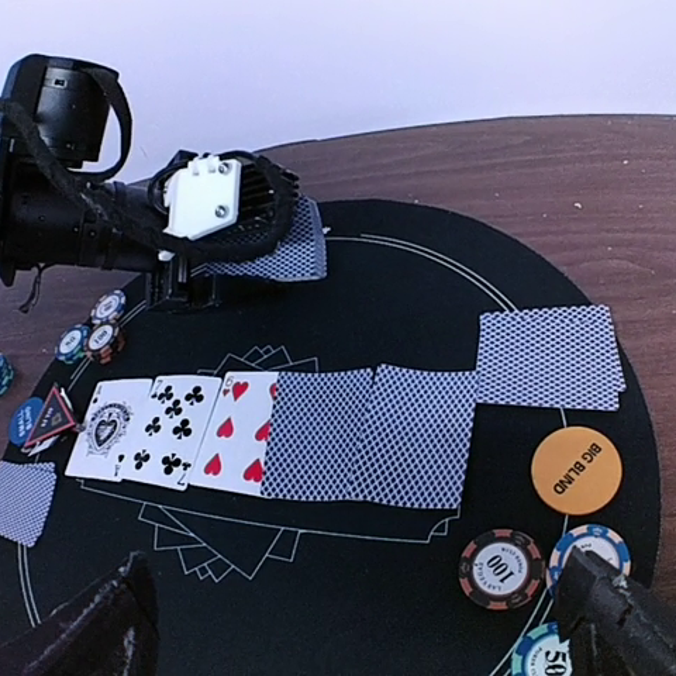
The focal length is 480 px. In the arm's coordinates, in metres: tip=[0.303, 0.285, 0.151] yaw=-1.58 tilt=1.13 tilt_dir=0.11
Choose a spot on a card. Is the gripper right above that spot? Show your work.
Card: at (231, 454)
Spot straight below the gripper: (439, 632)
Gap right in the picture ≈ -0.117 m
Gap up in the picture ≈ 0.110 m
Picture right, in the arm's axes = (cos(yaw), sin(yaw)) = (cos(-1.58), sin(-1.58)) = (-0.009, -1.000)
Picture up, in the arm's axes = (-sin(yaw), cos(yaw)) = (1.000, -0.009)
Move = gap right · picture right + gap up · picture up = -0.117 · (-0.009, -1.000) + 0.110 · (1.000, -0.009) = (0.111, 0.116) m
New position = tip + move = (0.303, 0.285) + (0.111, 0.116) = (0.414, 0.401) m
Distance to move = √(0.111² + 0.116²) = 0.161 m
Lined up (within 0.02 m)? 0.161 ≥ 0.02, so no
